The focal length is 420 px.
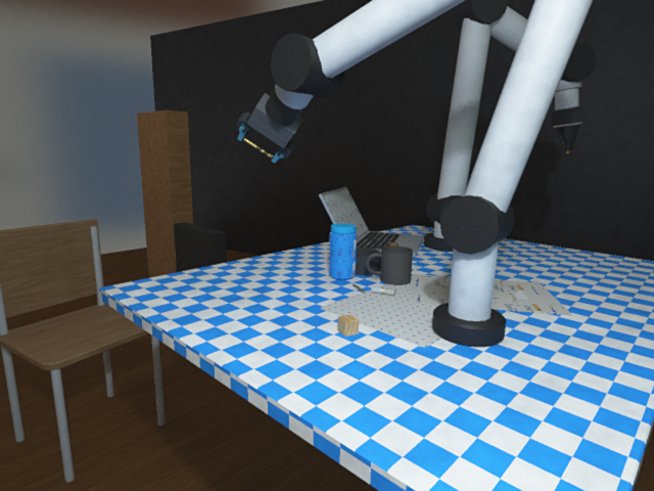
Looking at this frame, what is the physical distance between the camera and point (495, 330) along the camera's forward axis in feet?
2.13

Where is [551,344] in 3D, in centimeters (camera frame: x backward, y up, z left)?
(-67.2, -15.8, -35.9)

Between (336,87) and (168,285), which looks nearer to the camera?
(336,87)

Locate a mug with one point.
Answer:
(393, 265)

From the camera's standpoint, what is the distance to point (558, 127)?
136.1 centimetres

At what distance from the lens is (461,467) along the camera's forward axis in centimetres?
40.2

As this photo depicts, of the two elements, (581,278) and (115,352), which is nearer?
(581,278)

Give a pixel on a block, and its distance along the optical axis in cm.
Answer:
(347,325), 68.2 cm

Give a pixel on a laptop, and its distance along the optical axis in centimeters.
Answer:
(349, 214), 143.0 centimeters

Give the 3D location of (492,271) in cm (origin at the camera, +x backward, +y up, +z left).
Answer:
(-65.7, -4.1, -25.8)

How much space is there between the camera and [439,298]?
0.88 metres

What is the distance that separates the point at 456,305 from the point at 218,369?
381 mm

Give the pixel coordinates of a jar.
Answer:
(342, 252)

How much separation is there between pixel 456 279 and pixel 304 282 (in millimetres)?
390

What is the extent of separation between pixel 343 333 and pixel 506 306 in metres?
0.36

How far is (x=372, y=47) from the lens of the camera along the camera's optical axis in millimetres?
659

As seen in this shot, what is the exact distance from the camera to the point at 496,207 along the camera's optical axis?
62.0 cm

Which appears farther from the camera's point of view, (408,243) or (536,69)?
(408,243)

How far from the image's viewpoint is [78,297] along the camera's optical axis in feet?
5.96

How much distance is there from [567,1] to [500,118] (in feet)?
0.50

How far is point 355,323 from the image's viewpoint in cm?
68.8
